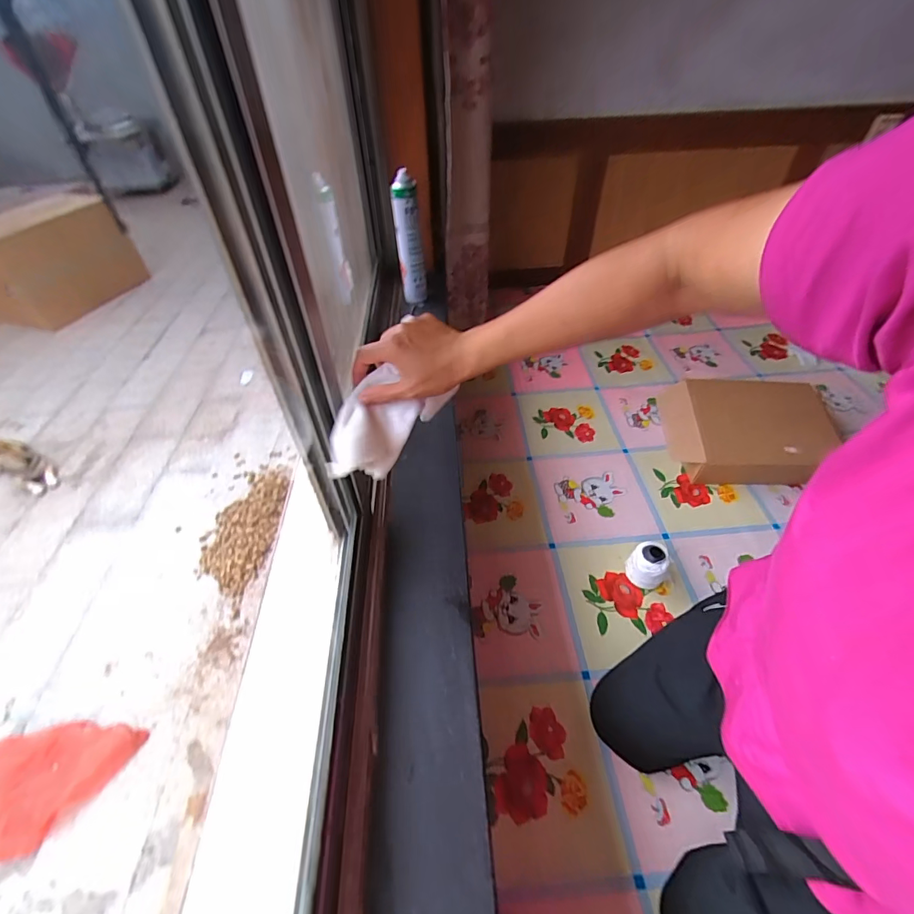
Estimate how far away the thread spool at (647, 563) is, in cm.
95.3
